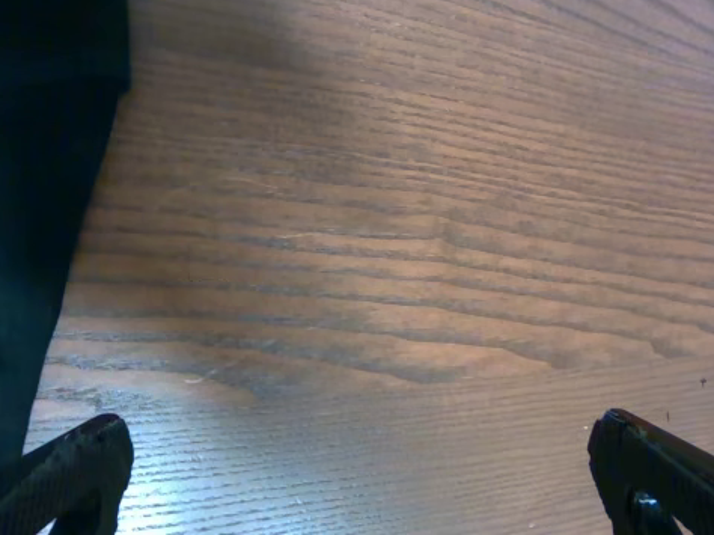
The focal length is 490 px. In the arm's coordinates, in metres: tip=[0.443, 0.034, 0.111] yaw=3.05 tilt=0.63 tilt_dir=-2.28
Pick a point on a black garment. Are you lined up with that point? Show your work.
Black garment: pixel (2, 62)
Going straight down, the gripper lands at: (247, 354)
Error right in the picture ≈ -0.089 m
Error up in the picture ≈ 0.107 m
Picture right, in the arm's axes = (cos(yaw), sin(yaw)) = (cos(3.05), sin(3.05)) = (-0.996, 0.091)
Picture up, in the arm's axes = (-sin(yaw), cos(yaw)) = (-0.091, -0.996)
Move = error right × picture right + error up × picture up = -0.089 × (-0.996, 0.091) + 0.107 × (-0.091, -0.996) = (0.079, -0.115) m
Goal = tip + move = (0.443, 0.034) + (0.079, -0.115) = (0.522, -0.081) m
Distance to move = √(0.079² + (-0.115)²) = 0.140 m
Lined up (within 0.02 m)? 0.140 ≥ 0.02, so no
